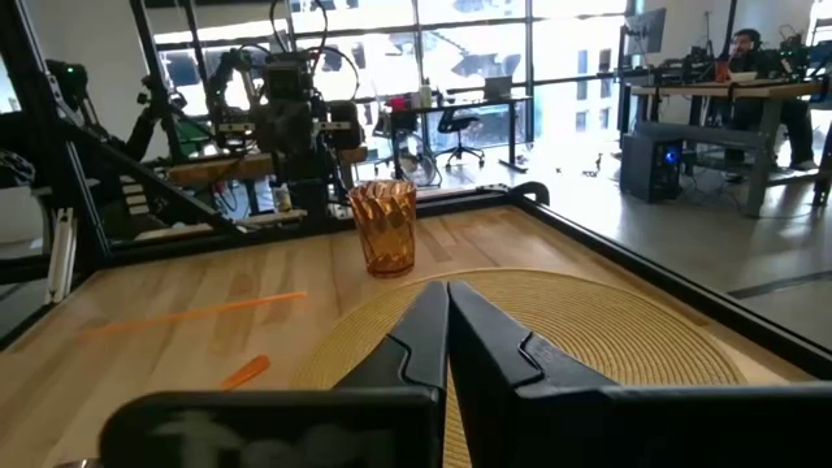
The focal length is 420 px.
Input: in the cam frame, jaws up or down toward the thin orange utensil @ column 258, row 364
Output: down
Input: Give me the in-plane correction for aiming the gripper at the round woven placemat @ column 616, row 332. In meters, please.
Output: right 0.181 metres; down 0.174 metres
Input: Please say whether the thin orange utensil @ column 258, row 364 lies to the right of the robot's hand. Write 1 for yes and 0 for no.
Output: 0
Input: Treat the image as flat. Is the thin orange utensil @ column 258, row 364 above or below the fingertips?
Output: below
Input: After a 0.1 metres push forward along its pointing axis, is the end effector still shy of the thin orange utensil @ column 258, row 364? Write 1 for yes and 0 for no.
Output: 1
